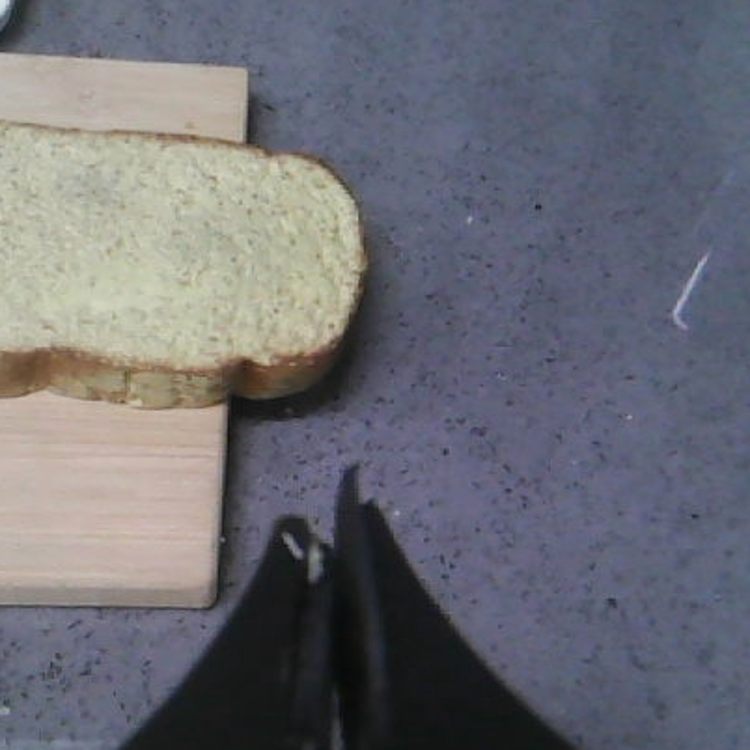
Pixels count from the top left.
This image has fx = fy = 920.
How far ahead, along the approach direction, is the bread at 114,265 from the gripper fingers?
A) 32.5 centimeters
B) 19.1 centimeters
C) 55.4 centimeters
B

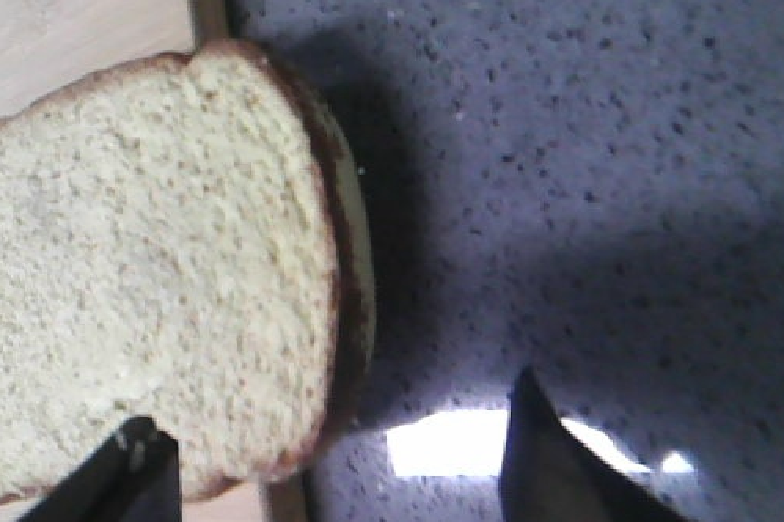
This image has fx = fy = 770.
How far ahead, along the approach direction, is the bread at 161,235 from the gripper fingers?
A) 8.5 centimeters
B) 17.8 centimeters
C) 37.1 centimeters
A

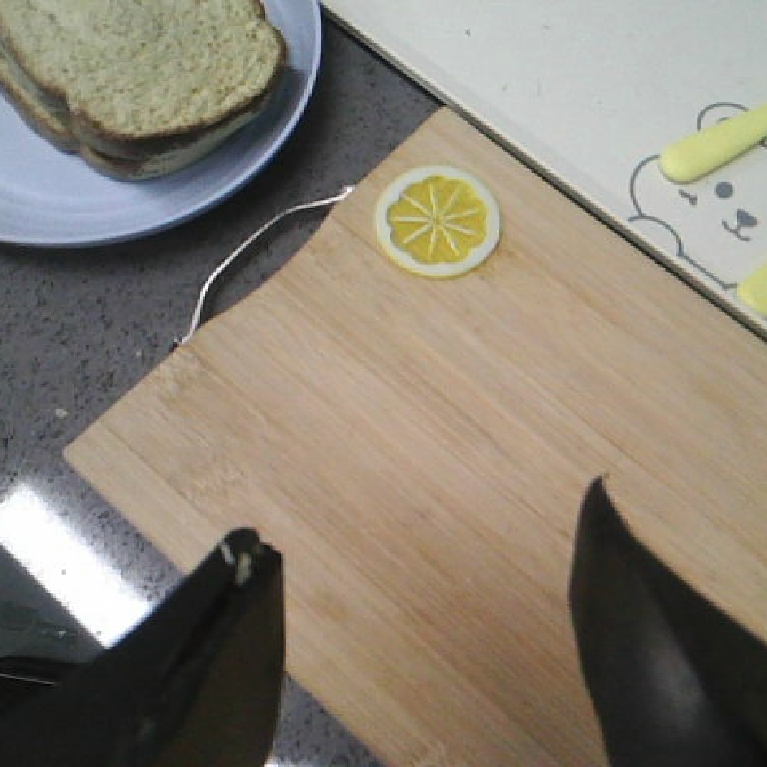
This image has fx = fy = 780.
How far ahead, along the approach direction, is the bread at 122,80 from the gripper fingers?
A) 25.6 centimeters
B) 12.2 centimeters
A

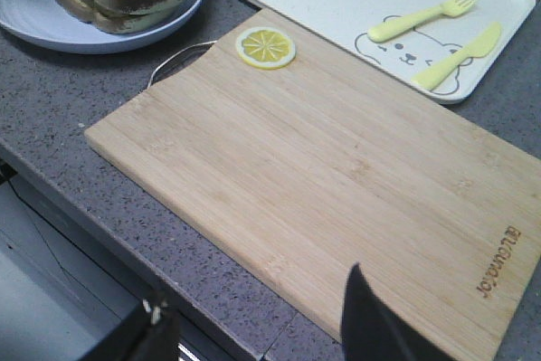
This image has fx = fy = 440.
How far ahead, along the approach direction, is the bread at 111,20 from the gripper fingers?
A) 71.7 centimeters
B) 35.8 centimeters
B

